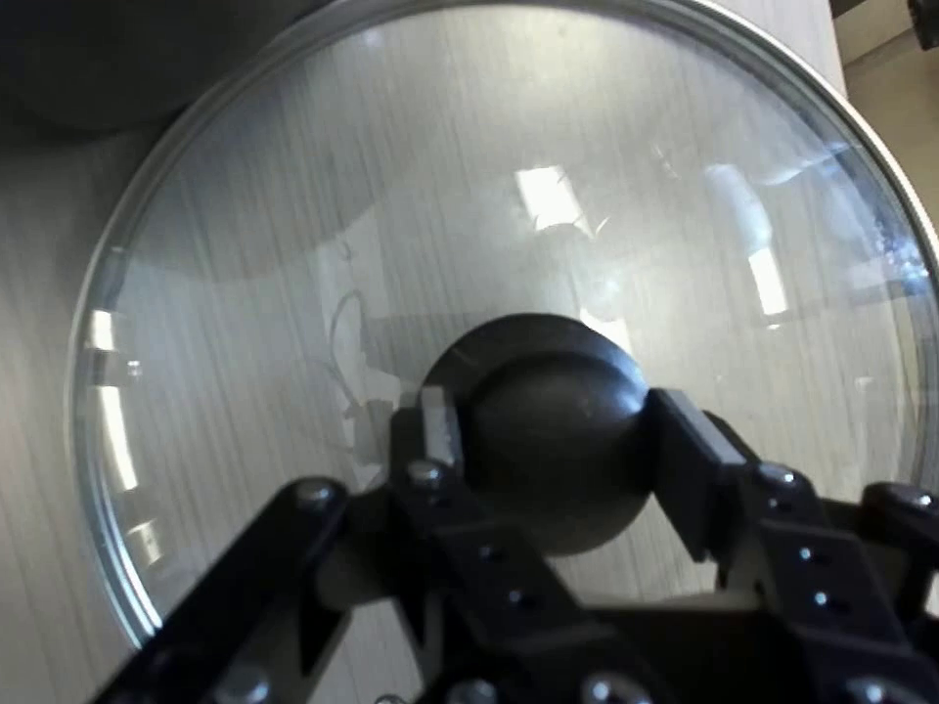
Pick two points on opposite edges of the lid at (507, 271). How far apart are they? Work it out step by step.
Actual size ≈ 23.7 cm
Opposite edges: (76, 348), (914, 199)
Size in pixels = sqrt((914 - 76)^2 + (348 - 199)^2) = 851 px
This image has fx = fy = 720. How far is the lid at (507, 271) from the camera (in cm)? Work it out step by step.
Depth = focal length * actual size / size in pixels = 720 * 23.7 / 851 = 20.1 cm
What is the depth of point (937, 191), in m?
1.14
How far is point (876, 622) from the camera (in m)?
0.09
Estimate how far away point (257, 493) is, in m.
0.21
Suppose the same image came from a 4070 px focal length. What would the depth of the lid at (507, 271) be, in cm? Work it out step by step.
Depth = focal length * actual size / size in pixels = 4070 * 23.7 / 851 = 113.3 cm
